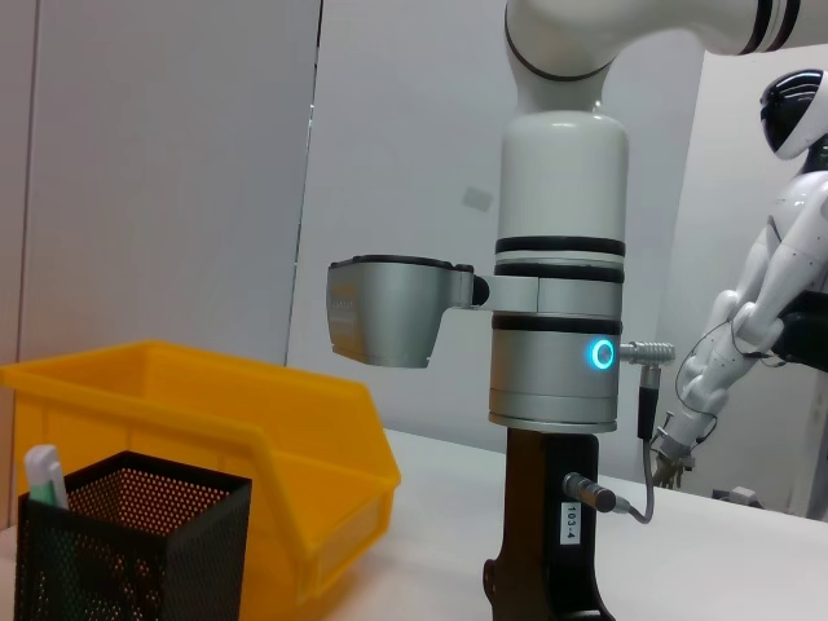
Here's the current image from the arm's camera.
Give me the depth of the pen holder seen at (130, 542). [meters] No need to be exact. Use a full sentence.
Seen from the camera, the pen holder seen at (130, 542) lies at a depth of 0.31 meters.
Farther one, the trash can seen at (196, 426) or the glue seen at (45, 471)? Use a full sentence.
In this photo, of the trash can seen at (196, 426) and the glue seen at (45, 471), the more distant one is the trash can.
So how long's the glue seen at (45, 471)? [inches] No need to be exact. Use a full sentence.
At its longest, the glue seen at (45, 471) measures roughly 1 inch.
